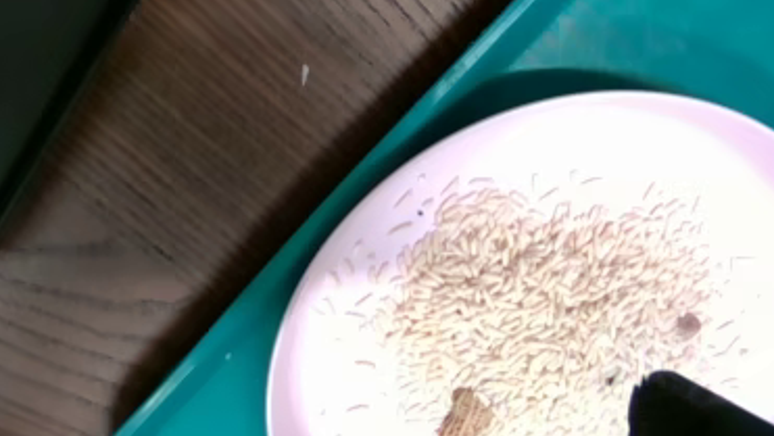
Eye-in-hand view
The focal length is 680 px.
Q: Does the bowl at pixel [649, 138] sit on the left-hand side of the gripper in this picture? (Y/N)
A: N
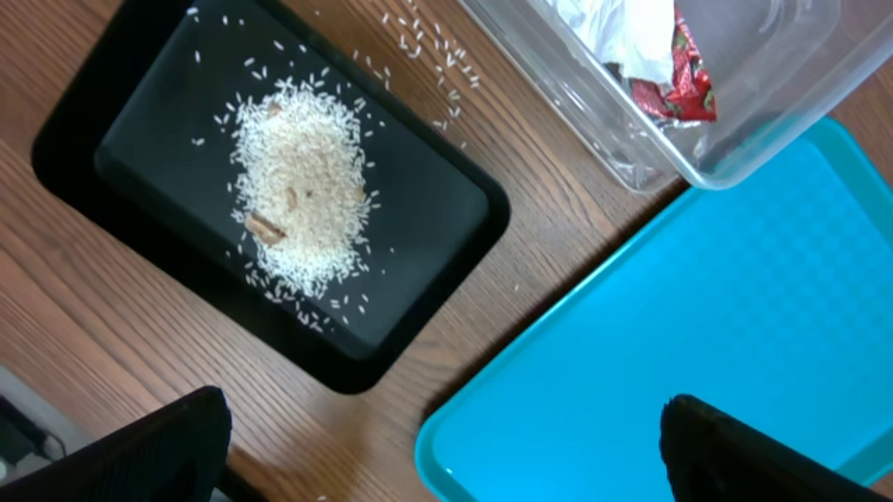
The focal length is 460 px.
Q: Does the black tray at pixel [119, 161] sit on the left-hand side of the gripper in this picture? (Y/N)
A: Y
